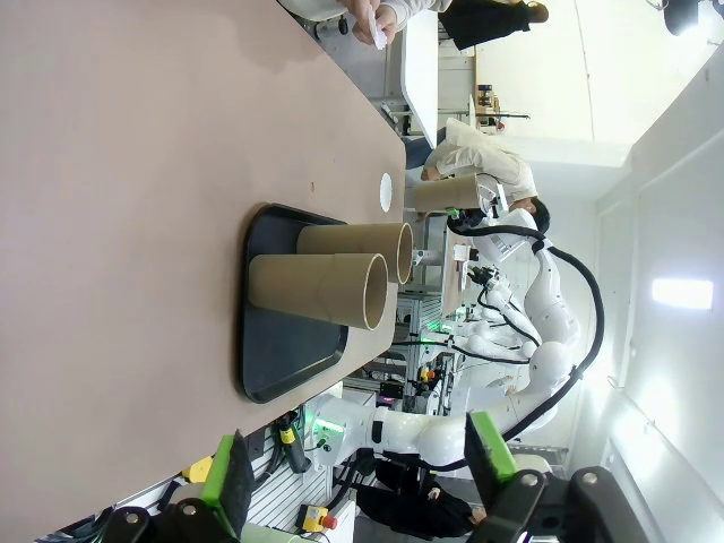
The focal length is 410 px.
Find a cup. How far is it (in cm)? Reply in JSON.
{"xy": [341, 289], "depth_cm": 42.7}
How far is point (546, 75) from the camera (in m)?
3.509
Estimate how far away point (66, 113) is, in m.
0.234
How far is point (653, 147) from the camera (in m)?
3.023
